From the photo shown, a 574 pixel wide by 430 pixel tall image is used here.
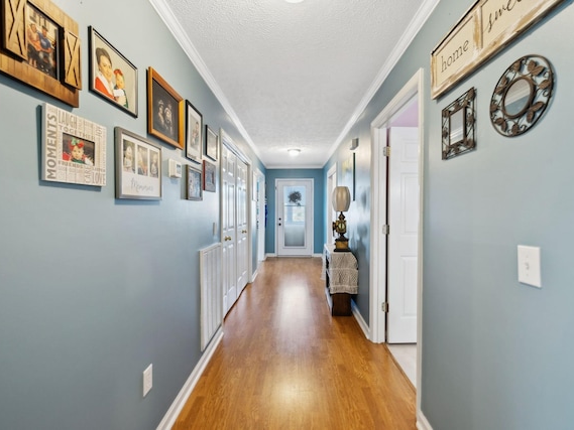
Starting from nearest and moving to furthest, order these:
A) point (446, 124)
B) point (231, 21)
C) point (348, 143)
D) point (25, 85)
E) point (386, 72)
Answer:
point (25, 85) → point (446, 124) → point (231, 21) → point (386, 72) → point (348, 143)

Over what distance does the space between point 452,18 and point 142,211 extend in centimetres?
169

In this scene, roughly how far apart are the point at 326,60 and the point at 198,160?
3.97ft

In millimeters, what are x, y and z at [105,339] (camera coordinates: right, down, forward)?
(-691, 475, 1050)

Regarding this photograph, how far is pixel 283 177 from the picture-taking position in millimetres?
7230

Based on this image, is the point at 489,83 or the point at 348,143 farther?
the point at 348,143

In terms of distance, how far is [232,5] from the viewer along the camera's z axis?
4.94ft

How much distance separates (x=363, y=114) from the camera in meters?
2.92

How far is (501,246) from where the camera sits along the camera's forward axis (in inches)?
38.1

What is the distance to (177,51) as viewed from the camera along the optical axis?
1737 millimetres

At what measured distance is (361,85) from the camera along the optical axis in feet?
8.09

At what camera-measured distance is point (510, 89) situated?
921 mm

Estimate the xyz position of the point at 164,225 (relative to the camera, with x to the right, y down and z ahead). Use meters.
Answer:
(-0.68, 0.06, 1.54)

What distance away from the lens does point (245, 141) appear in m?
4.18

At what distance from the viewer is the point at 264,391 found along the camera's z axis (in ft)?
6.22

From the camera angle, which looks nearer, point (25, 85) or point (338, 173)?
point (25, 85)

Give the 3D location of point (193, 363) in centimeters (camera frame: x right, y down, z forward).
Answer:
(-67, 106, 197)

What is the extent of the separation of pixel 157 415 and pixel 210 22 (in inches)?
87.8

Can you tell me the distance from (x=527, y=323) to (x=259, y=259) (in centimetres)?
592

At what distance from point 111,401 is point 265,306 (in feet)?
8.35

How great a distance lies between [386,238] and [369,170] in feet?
2.19

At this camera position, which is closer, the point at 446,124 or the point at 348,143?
the point at 446,124

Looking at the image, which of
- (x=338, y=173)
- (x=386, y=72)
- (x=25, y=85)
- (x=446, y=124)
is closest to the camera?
(x=25, y=85)
